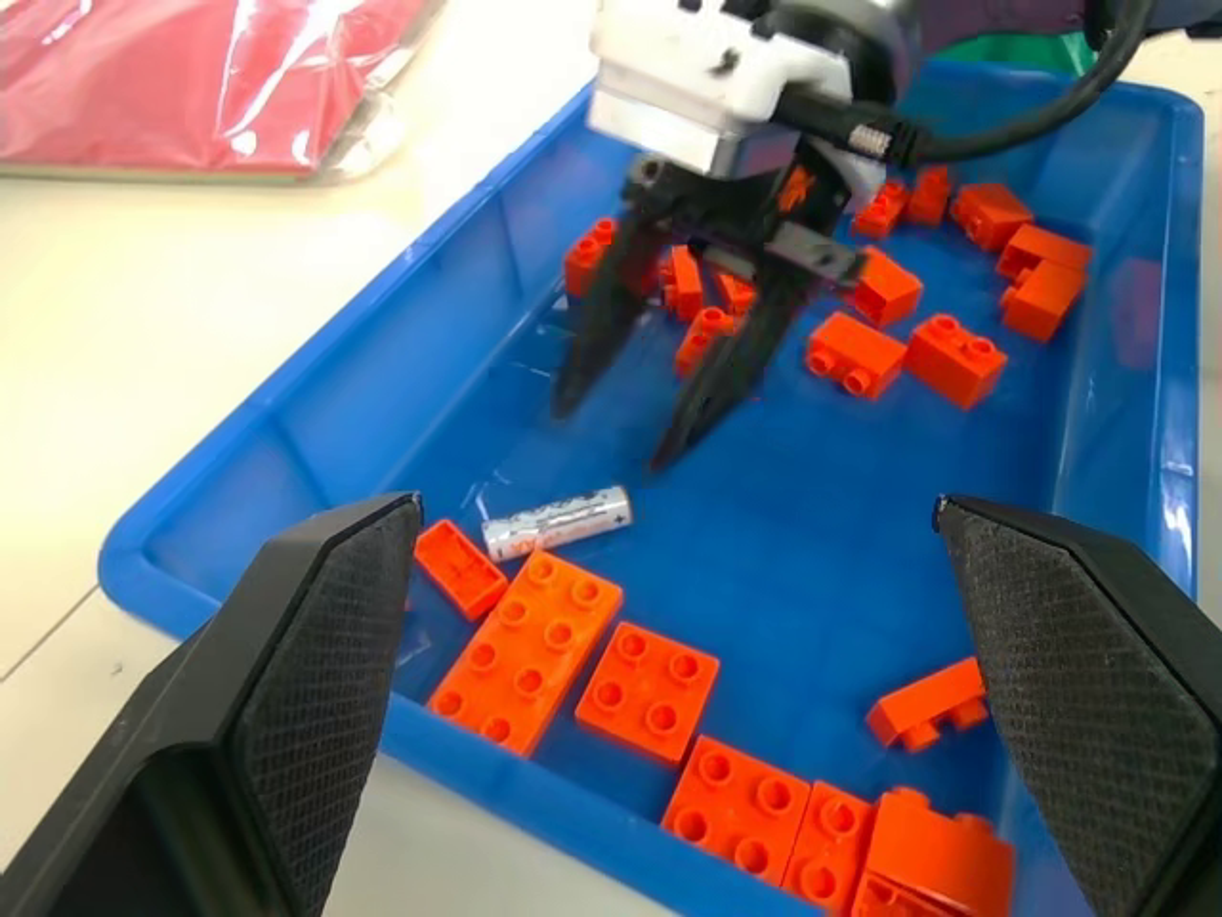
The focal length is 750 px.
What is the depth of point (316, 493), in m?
0.231
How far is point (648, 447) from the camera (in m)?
0.263
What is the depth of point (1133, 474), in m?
0.189
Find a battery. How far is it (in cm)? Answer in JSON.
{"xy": [556, 518], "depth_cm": 23.4}
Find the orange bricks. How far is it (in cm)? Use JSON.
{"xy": [527, 654], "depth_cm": 20.5}
